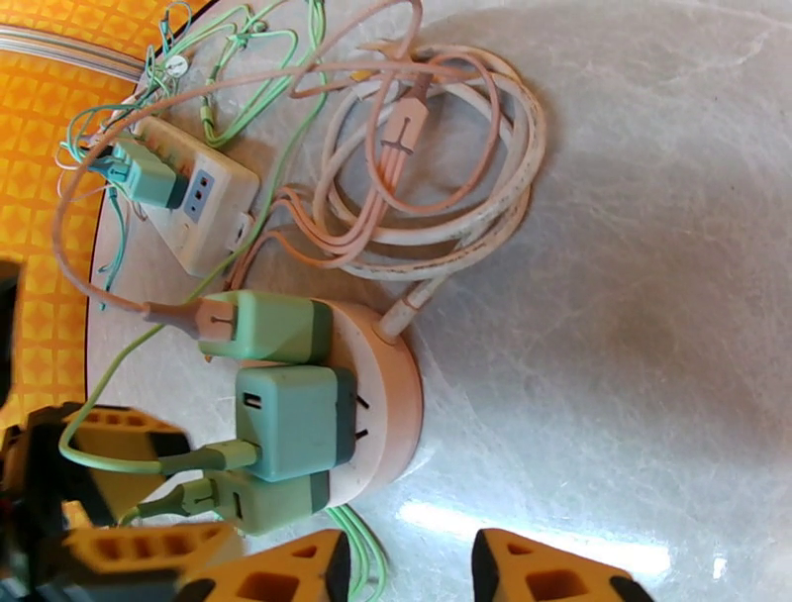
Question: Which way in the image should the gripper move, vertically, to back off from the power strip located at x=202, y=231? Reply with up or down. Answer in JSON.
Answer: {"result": "down"}

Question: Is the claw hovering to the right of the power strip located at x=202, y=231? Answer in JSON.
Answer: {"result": true}

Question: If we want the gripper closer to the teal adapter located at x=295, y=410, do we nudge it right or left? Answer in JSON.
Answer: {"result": "left"}

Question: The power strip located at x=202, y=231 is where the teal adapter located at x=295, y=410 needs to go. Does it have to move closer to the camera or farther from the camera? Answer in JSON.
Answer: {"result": "farther"}

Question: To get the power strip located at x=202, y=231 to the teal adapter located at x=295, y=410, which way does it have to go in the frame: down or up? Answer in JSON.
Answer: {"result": "down"}

